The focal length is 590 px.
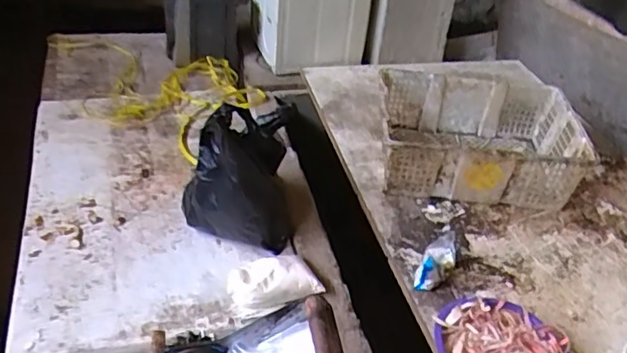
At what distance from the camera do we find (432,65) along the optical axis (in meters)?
1.96

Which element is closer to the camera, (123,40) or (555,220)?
(555,220)

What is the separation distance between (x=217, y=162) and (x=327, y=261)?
30.7cm

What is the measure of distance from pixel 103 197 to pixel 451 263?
0.76m

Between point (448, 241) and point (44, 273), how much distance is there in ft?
2.61

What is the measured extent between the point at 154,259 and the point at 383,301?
0.86 metres

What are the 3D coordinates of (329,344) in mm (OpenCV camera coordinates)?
(18, 192, 678)

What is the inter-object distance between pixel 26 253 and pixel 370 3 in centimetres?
122.8

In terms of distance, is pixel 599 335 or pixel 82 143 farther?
pixel 82 143

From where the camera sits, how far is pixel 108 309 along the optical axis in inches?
43.48

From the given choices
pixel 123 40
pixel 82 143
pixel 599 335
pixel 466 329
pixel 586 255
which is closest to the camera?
pixel 466 329

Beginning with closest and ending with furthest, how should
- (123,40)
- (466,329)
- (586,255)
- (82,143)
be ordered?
(466,329) → (586,255) → (82,143) → (123,40)

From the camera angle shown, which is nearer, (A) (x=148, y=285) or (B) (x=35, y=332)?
(B) (x=35, y=332)

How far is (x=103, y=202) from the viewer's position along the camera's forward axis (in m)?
1.31

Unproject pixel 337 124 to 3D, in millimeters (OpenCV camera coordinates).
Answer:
(67, -145, 1654)

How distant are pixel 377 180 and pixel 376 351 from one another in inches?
28.15

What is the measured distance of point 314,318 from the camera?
0.68 m

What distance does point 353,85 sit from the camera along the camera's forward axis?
181.3 cm

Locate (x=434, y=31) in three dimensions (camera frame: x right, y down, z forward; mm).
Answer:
(403, -482, 1982)

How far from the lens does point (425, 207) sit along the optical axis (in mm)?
1390

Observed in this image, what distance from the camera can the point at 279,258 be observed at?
1168 millimetres

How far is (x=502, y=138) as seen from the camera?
164.6 centimetres

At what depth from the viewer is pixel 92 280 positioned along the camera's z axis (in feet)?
3.71
